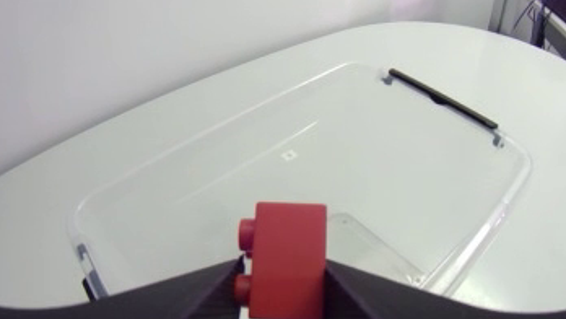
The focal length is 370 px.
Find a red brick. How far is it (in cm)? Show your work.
Position in the image: (290, 253)
Endpoints: (247, 260), (325, 264)
Apparent size = sqrt((325 - 247)^2 + (264 - 260)^2) = 78 px
Real size: about 2.2 cm
Depth = focal length * real size / apparent size = 370 * 2.2 / 78 = 10.4 cm
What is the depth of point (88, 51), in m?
0.51
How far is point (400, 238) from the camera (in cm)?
39.1
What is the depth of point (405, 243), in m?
0.39
